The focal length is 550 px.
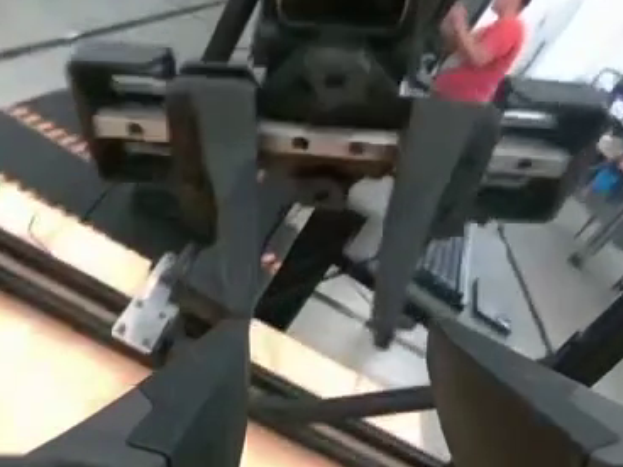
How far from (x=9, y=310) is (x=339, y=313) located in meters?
2.055

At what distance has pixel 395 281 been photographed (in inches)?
5.76

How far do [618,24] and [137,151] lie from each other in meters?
5.223

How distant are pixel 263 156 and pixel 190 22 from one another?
5.128m

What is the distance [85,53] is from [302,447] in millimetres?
558

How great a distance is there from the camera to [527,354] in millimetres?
3192

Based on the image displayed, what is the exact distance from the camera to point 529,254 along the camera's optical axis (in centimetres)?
466.2

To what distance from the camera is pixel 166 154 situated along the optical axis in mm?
216

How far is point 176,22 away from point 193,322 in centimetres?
457.4

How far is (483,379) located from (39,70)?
323.8 cm

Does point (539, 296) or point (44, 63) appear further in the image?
point (539, 296)

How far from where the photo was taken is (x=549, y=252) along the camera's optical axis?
4979mm

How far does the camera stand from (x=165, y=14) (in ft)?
15.476

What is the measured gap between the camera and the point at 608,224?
508.1 cm

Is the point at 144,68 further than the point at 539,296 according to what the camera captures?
No

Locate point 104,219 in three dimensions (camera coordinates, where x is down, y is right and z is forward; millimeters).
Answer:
(-55, -805, 2096)

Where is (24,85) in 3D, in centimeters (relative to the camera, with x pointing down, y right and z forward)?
(-72.4, -140.3, 263.4)

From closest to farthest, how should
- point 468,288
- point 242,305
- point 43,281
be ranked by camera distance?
point 242,305, point 43,281, point 468,288

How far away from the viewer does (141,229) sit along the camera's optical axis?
2141 mm

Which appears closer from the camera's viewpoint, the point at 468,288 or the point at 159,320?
the point at 159,320

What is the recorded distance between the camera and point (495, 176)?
212 mm

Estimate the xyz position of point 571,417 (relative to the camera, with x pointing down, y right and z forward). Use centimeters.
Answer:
(2.2, 3.1, 6.6)

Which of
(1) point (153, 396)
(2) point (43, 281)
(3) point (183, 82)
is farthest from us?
(2) point (43, 281)
